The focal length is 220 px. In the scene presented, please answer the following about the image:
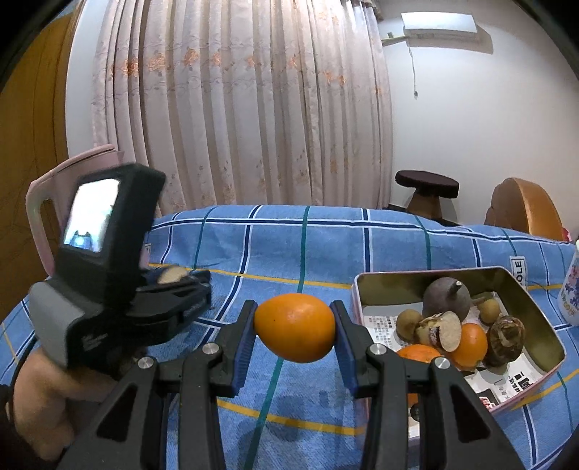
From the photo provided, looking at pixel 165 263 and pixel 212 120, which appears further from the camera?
pixel 212 120

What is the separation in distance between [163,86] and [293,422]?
1.070 meters

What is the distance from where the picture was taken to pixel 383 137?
73.80 inches

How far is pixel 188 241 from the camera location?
1.048 ft

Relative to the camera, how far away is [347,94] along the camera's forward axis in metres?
1.399

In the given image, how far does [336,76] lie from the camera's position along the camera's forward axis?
1240 mm

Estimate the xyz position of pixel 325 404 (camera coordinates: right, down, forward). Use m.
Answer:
(0.025, 0.114, 0.133)

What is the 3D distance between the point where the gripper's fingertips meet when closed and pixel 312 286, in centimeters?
12.3

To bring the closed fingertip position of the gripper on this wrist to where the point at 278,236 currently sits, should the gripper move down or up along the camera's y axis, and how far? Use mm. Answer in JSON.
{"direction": "up", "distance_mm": 53}

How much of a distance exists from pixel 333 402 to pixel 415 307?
133mm

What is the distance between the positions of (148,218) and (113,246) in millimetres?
28

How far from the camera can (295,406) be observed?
0.435ft

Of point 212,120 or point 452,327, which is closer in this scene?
point 452,327

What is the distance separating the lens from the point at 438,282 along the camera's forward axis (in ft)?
0.577

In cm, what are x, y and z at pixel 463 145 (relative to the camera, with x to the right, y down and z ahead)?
(169.7, -102.1, 152.2)

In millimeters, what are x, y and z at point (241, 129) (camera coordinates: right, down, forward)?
(-255, -610, 996)

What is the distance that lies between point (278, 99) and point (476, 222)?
86.97 inches

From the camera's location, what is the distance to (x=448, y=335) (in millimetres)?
130

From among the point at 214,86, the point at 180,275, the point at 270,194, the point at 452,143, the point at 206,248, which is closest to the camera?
the point at 180,275

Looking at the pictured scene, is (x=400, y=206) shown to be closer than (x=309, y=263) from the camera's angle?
No

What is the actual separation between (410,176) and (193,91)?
1.689 meters

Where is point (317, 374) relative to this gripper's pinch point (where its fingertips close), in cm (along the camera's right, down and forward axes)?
(1.9, 6.4, 2.9)

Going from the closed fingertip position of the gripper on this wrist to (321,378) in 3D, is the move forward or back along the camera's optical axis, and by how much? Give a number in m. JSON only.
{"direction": "forward", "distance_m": 0.025}

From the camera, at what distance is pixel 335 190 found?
1599mm

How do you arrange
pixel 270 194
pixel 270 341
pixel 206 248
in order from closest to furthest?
pixel 270 341 < pixel 206 248 < pixel 270 194

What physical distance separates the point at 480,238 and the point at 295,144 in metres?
1.153

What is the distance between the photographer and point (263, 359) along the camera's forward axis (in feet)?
0.567
